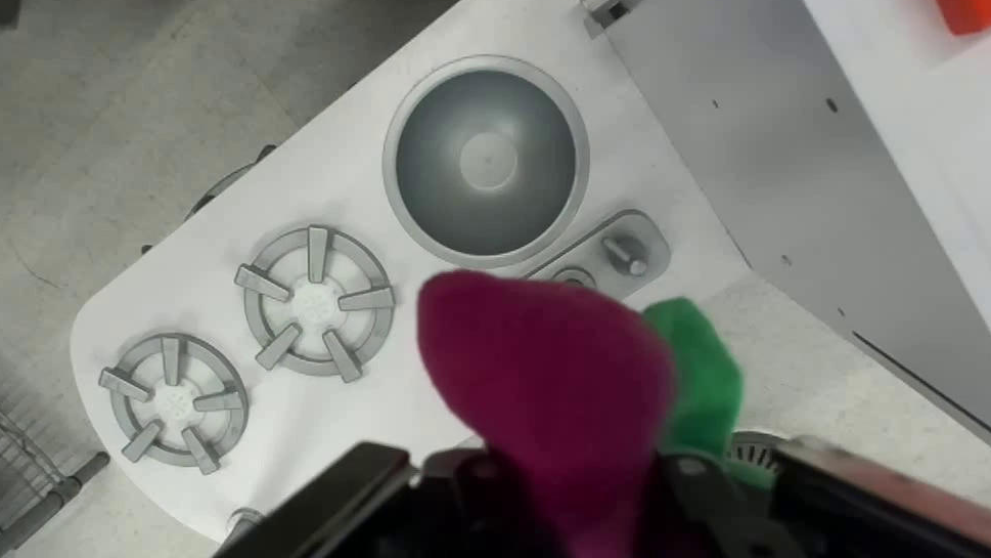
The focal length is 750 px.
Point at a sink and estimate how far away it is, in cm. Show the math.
Position in the image: (488, 161)
Opposite edges: (385, 161), (588, 161)
Span in pixels = 588 - 385 = 203 px
Physical span ~ 16.1 cm
Distance = focal length * physical span / span in pixels = 750 * 16.1 / 203 = 59.5 cm
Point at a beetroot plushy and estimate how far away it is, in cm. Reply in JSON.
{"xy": [547, 372], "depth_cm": 14.8}
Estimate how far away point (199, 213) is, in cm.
64.3
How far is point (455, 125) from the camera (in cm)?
60.9
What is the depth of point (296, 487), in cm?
72.4
